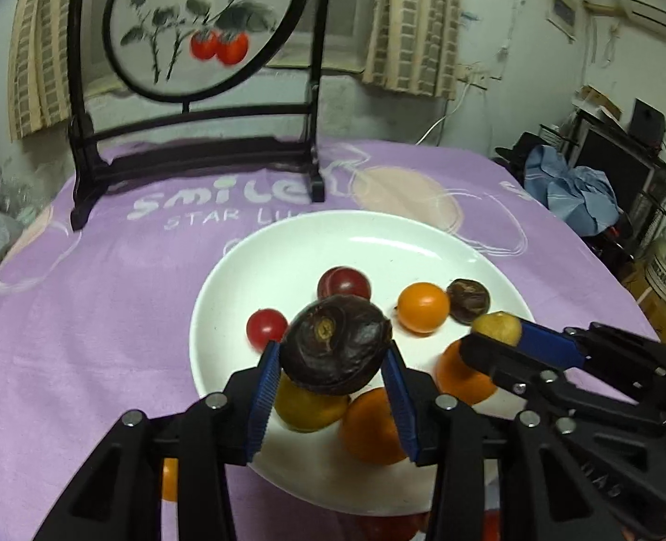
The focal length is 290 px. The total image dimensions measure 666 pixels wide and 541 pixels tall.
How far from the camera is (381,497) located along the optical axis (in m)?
0.11

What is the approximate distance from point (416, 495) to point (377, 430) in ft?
0.14

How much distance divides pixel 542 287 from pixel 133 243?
45.5 cm

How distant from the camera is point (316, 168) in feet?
1.17

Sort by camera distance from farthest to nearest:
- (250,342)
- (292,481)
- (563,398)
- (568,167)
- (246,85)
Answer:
(568,167)
(246,85)
(250,342)
(292,481)
(563,398)

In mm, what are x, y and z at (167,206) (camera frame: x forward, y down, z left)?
(310, -79, 204)

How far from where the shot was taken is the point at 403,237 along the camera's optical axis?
28.0 centimetres

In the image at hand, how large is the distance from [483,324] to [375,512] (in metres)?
0.10

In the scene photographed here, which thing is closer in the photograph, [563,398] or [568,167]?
[563,398]

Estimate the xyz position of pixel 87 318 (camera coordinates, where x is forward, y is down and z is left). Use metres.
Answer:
(0.180, 0.041, 0.209)

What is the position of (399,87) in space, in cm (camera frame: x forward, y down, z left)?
(71.2, -53.5, -19.5)

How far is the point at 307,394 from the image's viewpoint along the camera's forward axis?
0.13 m

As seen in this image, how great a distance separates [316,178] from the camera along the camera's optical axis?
359 mm

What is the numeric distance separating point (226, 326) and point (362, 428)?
113mm

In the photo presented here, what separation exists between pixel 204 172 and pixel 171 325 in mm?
268

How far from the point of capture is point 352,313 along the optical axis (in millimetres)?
117

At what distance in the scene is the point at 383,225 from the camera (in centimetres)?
28.2

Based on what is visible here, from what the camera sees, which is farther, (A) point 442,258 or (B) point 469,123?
(B) point 469,123

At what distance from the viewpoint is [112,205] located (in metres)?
0.32

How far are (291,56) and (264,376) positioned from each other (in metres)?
1.01

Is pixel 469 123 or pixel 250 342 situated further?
pixel 469 123

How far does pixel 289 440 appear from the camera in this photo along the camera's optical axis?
14.1cm

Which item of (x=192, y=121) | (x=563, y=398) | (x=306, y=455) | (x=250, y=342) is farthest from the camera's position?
(x=192, y=121)
